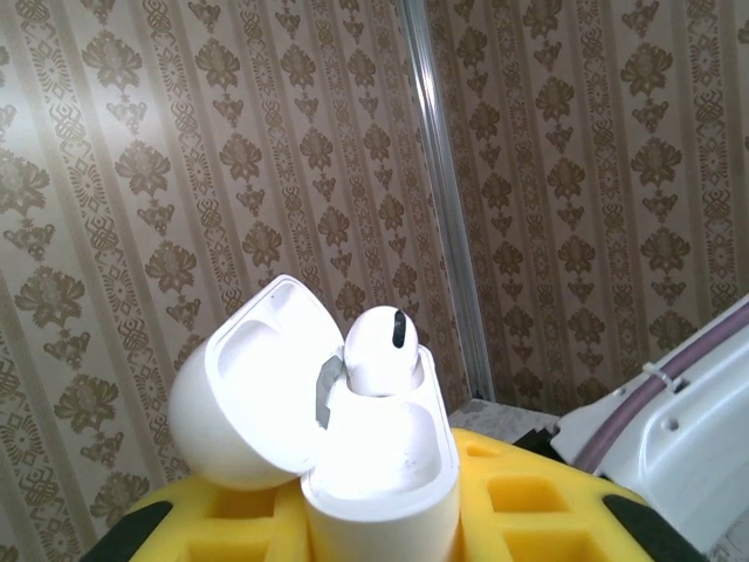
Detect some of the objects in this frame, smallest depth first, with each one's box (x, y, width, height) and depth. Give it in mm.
- white wireless earbud: [344, 306, 75, 91]; 85 mm
- purple hose: [572, 302, 177, 171]; 190 mm

